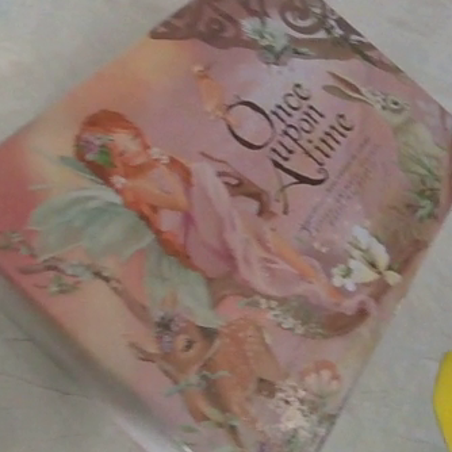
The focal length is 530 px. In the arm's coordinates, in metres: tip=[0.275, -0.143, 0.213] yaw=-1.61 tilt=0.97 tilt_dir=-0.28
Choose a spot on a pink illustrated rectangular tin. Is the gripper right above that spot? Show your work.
Pink illustrated rectangular tin: at (222, 211)
Going straight down, the gripper lands at: (37, 427)
Gap right in the image ≈ 0.063 m
Gap up in the image ≈ 0.086 m
Image right, in the arm's axes = (cos(yaw), sin(yaw)) = (cos(-1.61), sin(-1.61)) = (-0.039, -0.999)
Image up, in the arm's axes = (-sin(yaw), cos(yaw)) = (0.999, -0.039)
Move = gap right * image right + gap up * image up = 0.063 * (-0.039, -0.999) + 0.086 * (0.999, -0.039) = (0.083, -0.066) m
Goal = tip + move = (0.275, -0.143) + (0.083, -0.066) = (0.358, -0.209) m
Length of the move = sqrt(0.083^2 + (-0.066)^2) = 0.106 m
Lined up (within 0.02 m)? 0.106 >= 0.02, so no
